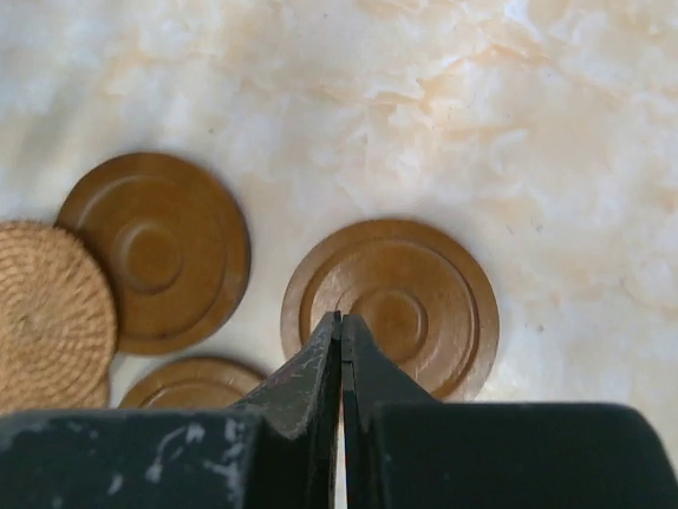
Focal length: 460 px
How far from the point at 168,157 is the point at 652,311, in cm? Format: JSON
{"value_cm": 26}
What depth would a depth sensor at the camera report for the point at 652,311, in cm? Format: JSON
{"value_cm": 23}
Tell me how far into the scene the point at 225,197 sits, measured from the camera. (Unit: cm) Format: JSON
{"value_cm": 24}
